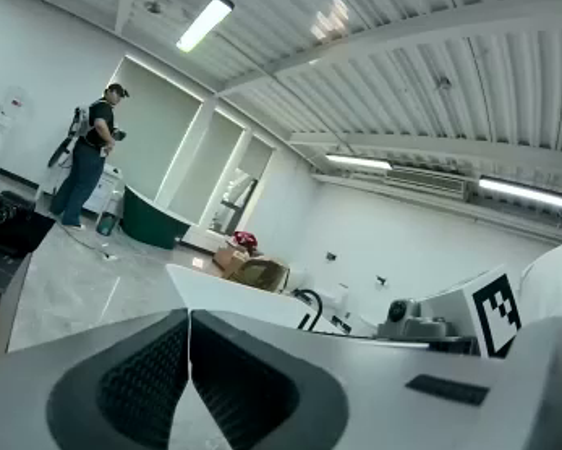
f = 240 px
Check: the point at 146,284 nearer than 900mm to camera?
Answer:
No
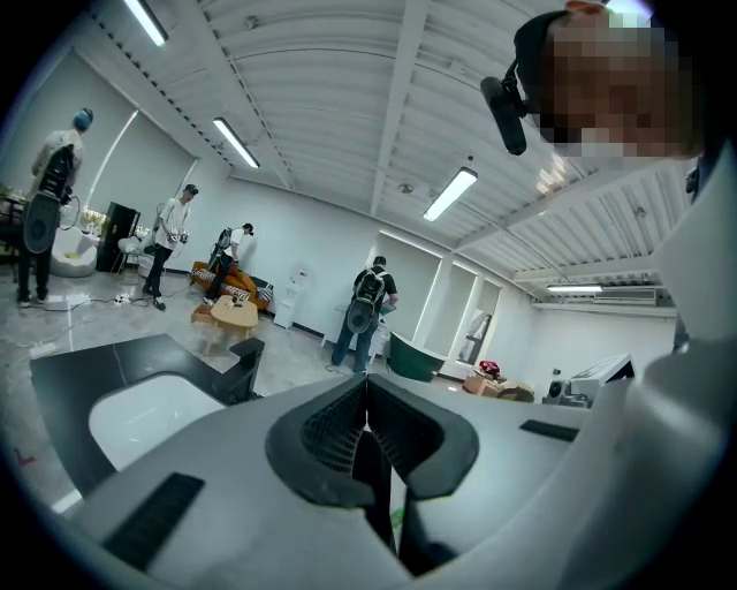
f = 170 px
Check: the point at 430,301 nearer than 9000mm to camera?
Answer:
Yes
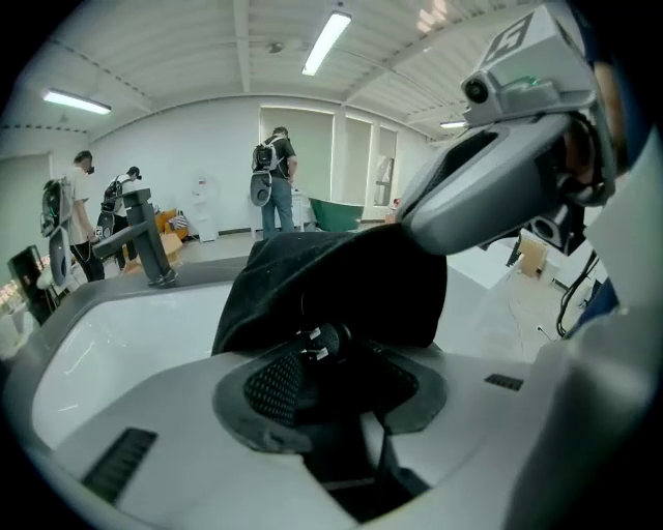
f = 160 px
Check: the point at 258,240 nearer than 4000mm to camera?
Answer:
Yes
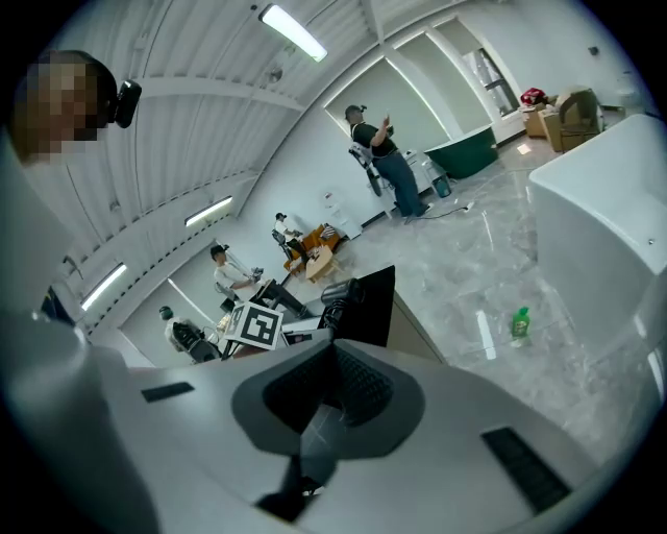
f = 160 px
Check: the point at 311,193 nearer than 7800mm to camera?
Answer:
Yes
